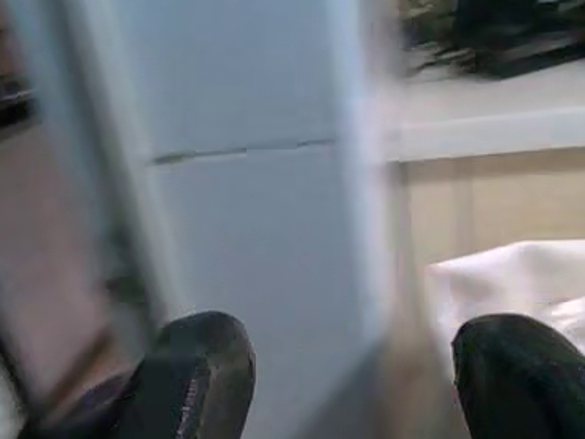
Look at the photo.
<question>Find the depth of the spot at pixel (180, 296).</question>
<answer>44.0 cm</answer>
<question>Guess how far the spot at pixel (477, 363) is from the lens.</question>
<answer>9.5 cm</answer>
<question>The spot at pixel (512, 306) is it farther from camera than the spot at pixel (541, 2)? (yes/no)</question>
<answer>no</answer>
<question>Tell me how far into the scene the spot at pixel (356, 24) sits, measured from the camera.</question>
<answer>36.5 cm</answer>
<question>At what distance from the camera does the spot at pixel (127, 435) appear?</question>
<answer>6.5 cm</answer>
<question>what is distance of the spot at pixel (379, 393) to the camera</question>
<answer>46.3 cm</answer>
